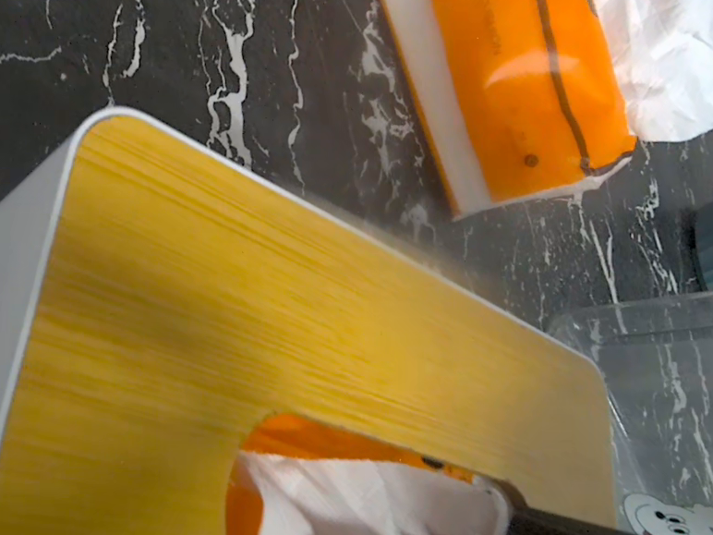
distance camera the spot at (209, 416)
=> 12.0 cm
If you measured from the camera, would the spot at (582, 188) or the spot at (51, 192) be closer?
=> The spot at (51, 192)
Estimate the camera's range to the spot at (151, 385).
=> 11.1 cm
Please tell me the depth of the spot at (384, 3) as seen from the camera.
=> 35.7 cm
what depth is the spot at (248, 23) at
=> 28.1 cm
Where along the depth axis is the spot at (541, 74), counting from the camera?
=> 33.7 cm
